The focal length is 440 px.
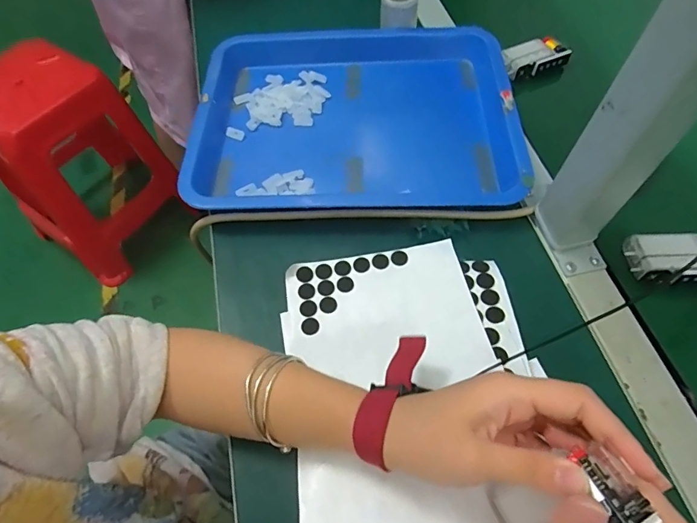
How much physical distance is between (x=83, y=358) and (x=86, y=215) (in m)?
1.050

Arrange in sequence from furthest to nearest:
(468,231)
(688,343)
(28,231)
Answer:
(28,231) → (688,343) → (468,231)

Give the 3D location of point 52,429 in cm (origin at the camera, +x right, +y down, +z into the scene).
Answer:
(-15.7, 8.9, 23.1)

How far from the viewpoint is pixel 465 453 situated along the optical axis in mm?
205

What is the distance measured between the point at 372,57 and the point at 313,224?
0.805ft

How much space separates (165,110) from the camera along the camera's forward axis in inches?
33.90

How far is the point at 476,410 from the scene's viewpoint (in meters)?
0.218

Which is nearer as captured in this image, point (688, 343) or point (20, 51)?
point (688, 343)

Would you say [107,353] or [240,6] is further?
[240,6]

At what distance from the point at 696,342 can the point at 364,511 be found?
676 mm

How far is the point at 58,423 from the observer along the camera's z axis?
23.4cm

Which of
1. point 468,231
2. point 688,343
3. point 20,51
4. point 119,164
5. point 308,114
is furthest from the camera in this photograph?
point 119,164

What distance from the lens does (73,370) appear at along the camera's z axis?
25.8 centimetres

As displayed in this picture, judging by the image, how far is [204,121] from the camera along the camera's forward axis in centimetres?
45.5

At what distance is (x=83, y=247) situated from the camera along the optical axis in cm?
118.4

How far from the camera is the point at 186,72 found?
0.770 metres

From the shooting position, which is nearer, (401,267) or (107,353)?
(107,353)

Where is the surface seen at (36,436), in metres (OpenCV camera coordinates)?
(-0.161, 0.091, 0.225)

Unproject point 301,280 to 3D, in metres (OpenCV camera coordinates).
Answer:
(-0.041, 0.017, 0.382)

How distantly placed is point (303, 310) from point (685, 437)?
0.295m

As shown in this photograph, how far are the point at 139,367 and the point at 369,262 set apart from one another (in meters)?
0.199

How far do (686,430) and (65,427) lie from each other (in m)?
0.402

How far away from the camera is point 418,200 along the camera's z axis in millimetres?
406
